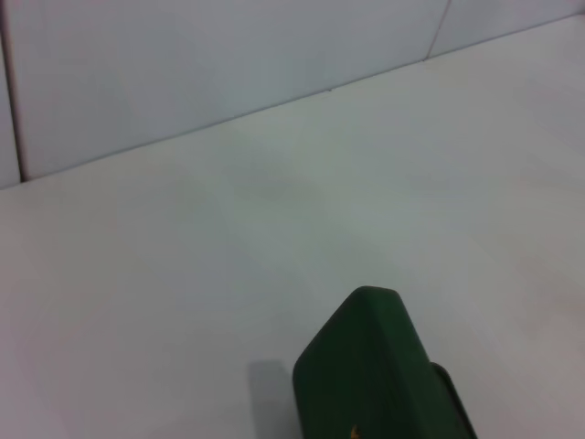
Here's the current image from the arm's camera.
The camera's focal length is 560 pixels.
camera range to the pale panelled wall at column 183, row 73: 14 inches
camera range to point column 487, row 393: 11 inches
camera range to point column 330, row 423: 9 inches
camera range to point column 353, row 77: 19 inches
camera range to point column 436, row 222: 15 inches
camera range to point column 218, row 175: 14 inches
